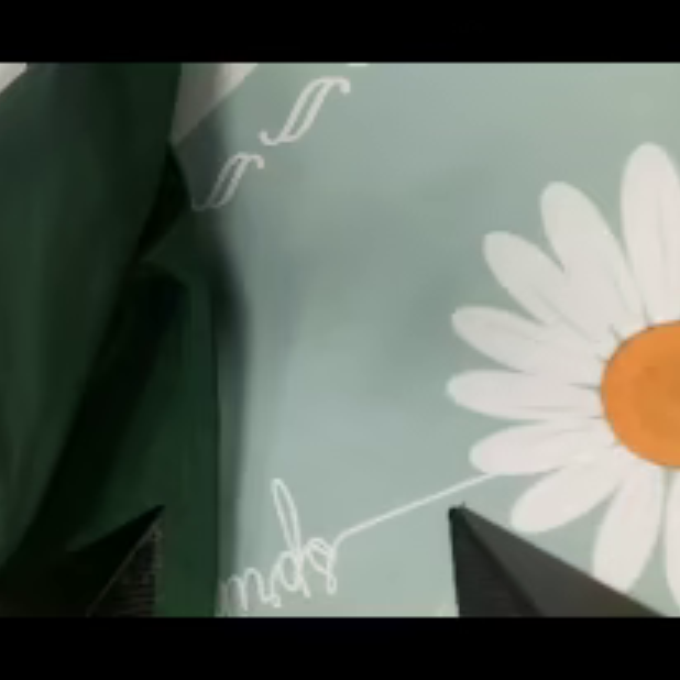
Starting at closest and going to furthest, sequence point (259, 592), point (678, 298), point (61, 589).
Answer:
point (61, 589)
point (678, 298)
point (259, 592)

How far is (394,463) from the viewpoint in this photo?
0.244 meters

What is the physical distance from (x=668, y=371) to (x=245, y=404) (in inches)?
5.29

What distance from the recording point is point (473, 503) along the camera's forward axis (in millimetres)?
236

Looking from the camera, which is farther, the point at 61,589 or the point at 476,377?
the point at 476,377

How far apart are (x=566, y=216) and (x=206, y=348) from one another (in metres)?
0.120

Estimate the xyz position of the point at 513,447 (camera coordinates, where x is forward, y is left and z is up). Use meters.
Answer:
(0.224, -0.051, -0.032)

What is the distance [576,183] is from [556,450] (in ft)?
0.245

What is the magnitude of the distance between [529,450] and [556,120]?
0.091m

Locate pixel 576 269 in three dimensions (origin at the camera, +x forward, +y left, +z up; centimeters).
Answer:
(20.1, -6.1, 1.8)

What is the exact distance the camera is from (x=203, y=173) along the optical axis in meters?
0.244

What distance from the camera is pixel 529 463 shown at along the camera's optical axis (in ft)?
0.734

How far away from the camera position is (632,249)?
0.194 m

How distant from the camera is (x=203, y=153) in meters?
0.242

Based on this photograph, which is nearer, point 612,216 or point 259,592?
point 612,216

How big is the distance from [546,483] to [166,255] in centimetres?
13.6

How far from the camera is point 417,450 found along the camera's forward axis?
0.786ft

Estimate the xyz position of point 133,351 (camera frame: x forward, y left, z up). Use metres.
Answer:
(0.252, 0.069, -0.004)

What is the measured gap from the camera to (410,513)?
0.806ft

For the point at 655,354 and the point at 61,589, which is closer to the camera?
the point at 61,589

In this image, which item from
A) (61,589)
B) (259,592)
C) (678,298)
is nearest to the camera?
(61,589)

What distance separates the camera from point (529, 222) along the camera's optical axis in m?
0.202

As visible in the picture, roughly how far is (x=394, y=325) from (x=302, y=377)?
38 millimetres
